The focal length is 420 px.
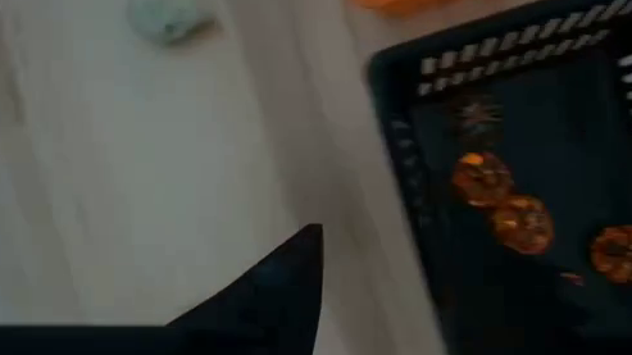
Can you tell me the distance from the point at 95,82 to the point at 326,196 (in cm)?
12.2

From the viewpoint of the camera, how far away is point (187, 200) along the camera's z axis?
7.81 inches

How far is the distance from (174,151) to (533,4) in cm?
15.8

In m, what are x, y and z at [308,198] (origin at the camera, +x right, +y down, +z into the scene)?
(-0.003, 0.009, 0.190)

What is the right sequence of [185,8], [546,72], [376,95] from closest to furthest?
[376,95] → [546,72] → [185,8]

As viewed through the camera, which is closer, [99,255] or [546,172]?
[546,172]

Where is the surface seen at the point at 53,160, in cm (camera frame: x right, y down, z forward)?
(-12.6, -0.8, 20.7)

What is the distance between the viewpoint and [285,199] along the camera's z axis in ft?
0.63

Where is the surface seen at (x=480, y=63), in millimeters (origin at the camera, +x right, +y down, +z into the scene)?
(60, -42, 148)

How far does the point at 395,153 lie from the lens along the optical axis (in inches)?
5.07

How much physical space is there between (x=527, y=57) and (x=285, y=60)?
101 mm

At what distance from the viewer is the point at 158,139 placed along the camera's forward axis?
199 mm

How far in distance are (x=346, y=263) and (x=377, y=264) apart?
0.045ft

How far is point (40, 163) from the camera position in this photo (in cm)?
20.8

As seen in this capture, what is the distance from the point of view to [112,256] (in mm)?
205

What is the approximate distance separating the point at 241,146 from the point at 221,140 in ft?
0.03

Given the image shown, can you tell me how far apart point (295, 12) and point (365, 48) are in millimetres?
36

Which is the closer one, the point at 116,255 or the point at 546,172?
the point at 546,172

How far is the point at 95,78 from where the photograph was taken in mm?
202

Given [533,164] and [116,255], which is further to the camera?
[116,255]

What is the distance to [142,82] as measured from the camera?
0.20m

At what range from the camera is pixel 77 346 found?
0.04 metres

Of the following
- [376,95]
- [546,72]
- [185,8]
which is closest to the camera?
[376,95]
